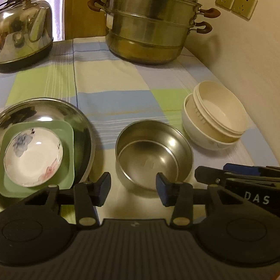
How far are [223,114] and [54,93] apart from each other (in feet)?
1.182

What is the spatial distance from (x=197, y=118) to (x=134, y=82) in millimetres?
204

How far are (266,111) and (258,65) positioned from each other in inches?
5.38

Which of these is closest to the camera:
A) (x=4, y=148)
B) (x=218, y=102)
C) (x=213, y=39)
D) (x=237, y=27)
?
(x=4, y=148)

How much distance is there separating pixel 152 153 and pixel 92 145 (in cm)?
9.9

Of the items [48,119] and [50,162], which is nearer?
[50,162]

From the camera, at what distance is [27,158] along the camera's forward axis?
20.9 centimetres

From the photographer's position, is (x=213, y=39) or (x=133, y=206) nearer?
(x=133, y=206)

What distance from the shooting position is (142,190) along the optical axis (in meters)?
0.202

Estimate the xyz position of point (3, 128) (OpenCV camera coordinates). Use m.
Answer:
(-0.240, -0.019, 0.207)

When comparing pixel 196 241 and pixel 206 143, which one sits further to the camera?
pixel 206 143

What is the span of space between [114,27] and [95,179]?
0.380 meters

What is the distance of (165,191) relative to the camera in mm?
107

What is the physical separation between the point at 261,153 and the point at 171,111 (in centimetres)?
26.1

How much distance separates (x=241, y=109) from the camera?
0.838 feet

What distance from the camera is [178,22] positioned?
0.321m

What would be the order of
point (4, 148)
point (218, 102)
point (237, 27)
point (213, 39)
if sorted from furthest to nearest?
point (213, 39)
point (237, 27)
point (218, 102)
point (4, 148)

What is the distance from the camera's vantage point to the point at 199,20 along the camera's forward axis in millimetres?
483

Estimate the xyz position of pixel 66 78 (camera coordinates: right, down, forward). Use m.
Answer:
(-0.178, -0.150, 0.341)

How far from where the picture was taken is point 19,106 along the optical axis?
0.228 meters

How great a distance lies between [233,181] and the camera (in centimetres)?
11.8

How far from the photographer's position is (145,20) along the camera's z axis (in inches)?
12.07

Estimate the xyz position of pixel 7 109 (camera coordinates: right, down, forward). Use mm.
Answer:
(-241, -55, 216)
